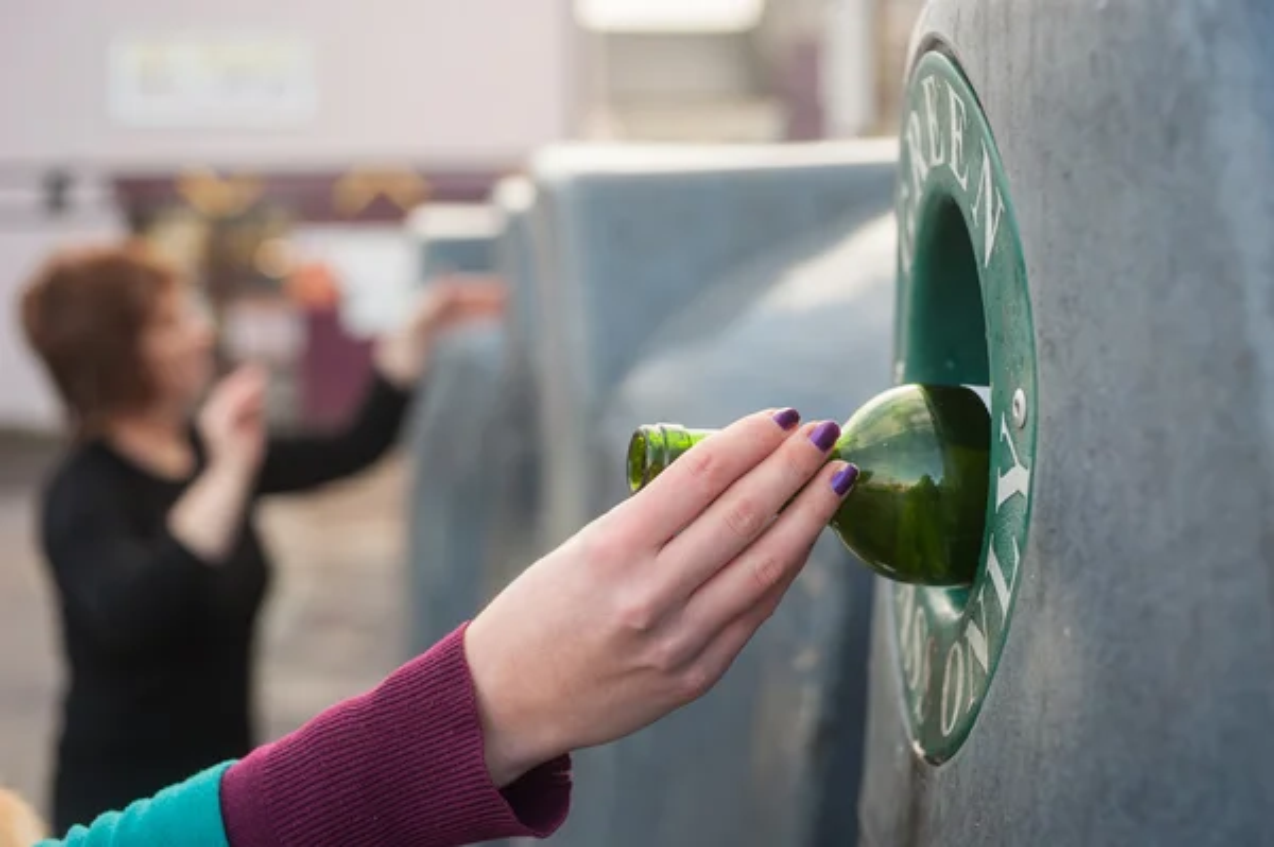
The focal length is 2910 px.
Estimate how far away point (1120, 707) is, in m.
1.909
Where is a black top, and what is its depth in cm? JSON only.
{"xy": [168, 612], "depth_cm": 388.5}
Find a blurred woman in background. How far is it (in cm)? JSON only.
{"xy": [175, 514], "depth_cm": 401.5}
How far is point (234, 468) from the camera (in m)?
4.056
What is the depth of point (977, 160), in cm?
205.3
